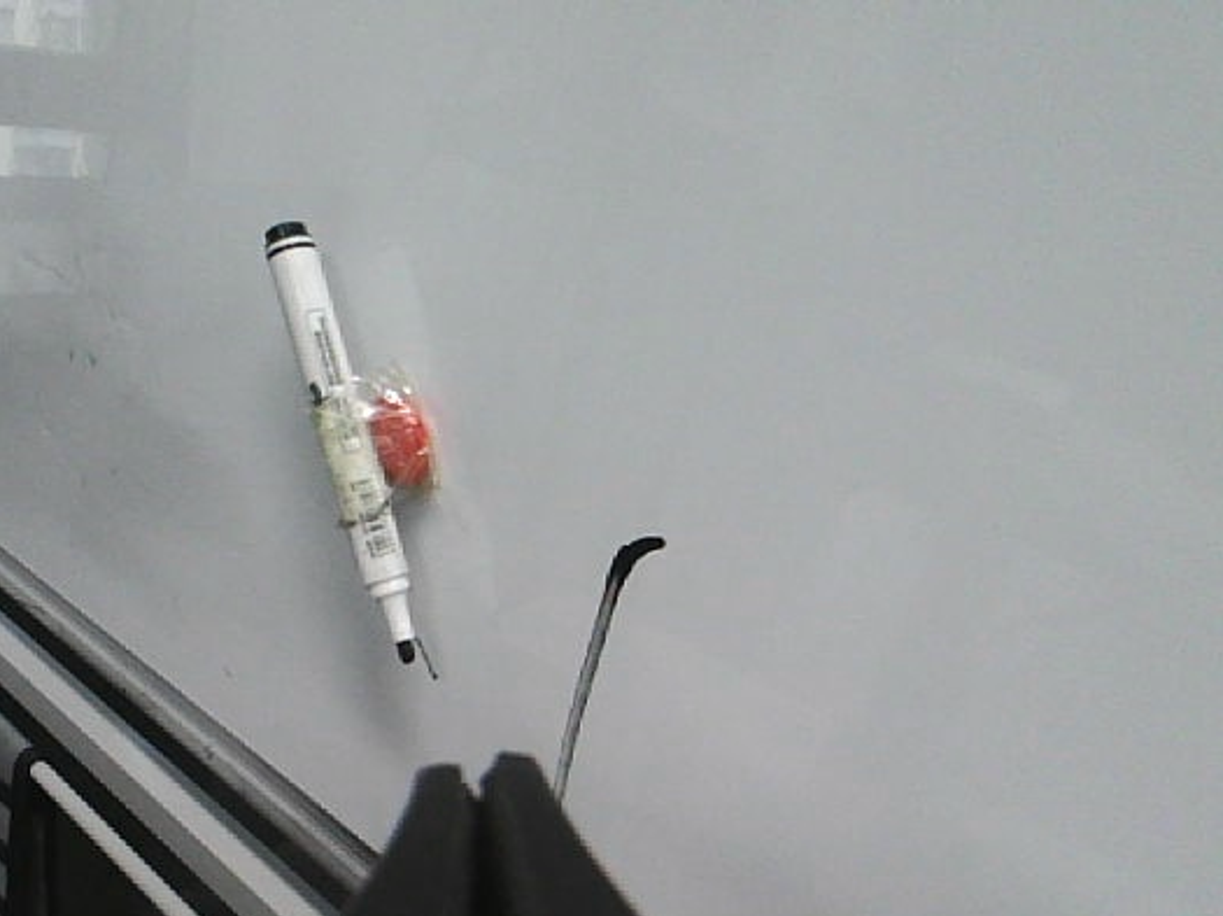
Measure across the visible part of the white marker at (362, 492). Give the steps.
Real span ~ 13.5 cm
Edge pixels: (286, 225), (410, 659)
Span in the image = sqrt((410 - 286)**2 + (659 - 225)**2) = 451 px
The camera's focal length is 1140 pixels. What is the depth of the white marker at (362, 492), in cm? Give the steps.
Depth = focal length * real span / span in the image = 1140 * 13.5 / 451 = 34.1 cm
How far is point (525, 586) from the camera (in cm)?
32.8
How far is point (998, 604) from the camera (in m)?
0.236
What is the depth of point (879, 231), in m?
0.240
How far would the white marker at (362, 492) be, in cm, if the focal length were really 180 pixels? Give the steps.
Depth = focal length * real span / span in the image = 180 * 13.5 / 451 = 5.4 cm
